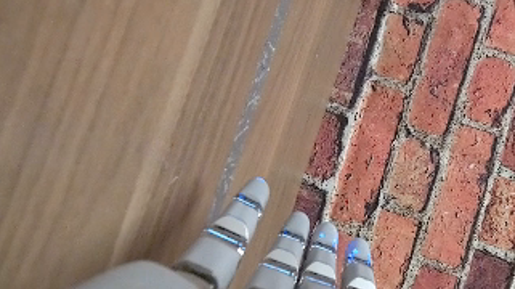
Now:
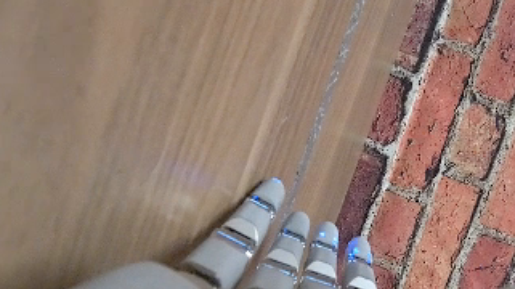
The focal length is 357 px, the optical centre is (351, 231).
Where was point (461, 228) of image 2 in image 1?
[403, 261]
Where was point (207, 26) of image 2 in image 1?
[18, 103]
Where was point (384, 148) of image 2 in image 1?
[322, 183]
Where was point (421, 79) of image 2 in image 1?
[356, 114]
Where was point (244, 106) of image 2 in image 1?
[103, 177]
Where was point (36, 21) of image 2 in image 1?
out of view
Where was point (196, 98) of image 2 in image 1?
[13, 183]
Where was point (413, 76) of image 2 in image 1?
[348, 111]
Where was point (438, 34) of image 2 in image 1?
[371, 71]
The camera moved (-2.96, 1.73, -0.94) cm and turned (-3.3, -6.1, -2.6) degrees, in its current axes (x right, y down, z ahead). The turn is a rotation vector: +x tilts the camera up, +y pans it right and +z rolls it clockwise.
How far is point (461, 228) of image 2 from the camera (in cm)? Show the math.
Same point in image 1: (403, 261)
Lens distortion: small
Without the rotation = (403, 261) rotated by (3.3, 6.1, 2.6) degrees = (441, 244)
Disparity in x = 441 − 461 = -20 px
Pixels from centre = 441 − 351 = 90 px
Depth = (focal length × move right − pixels from centre × move ahead) ÷ disparity = (357 × (-2.96) − 90 × (-0.94)) ÷ (-20) = (-1056.72 − (-84.6)) ÷ (-20) = -972.12 ÷ (-20) = 48.6 cm
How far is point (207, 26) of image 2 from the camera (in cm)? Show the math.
Same point in image 1: (18, 103)
Lens distortion: small, but non-square pixels can throw off triangulation
Depth ≈ 10.5 cm
